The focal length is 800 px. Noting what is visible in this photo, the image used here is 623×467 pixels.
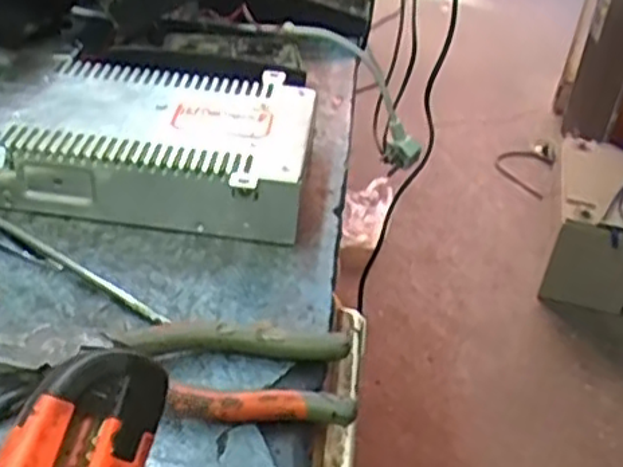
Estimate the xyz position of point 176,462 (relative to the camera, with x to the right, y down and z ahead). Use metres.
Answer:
(-0.063, 0.106, 0.369)

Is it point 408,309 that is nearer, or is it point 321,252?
point 321,252

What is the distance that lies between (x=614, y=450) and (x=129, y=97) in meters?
1.182

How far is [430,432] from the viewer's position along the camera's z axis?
4.624ft

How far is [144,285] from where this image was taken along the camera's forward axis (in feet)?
1.508

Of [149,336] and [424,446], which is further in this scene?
[424,446]

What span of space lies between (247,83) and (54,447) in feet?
1.260

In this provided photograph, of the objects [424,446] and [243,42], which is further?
[424,446]

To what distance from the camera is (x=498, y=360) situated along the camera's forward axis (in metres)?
1.544

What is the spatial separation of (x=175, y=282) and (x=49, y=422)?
9.92 inches

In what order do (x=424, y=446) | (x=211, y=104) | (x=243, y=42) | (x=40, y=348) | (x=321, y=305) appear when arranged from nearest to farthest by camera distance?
(x=40, y=348), (x=321, y=305), (x=211, y=104), (x=243, y=42), (x=424, y=446)

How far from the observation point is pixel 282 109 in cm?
53.0

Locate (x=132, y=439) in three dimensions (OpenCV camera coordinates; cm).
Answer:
(-5.1, 5.9, 22.8)

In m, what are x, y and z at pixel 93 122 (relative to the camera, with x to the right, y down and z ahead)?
(-0.137, -0.070, 0.497)

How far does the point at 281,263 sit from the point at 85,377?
265 mm

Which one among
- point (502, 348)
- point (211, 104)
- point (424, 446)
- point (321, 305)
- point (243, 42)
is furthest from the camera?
point (502, 348)

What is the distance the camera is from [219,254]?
482 mm

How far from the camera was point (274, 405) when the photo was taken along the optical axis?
1.256 ft

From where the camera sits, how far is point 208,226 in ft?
1.622

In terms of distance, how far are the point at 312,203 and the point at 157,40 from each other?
0.214 metres

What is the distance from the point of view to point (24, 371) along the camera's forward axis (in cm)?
37.6

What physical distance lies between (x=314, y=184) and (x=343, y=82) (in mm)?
155

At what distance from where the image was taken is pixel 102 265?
1.537 ft
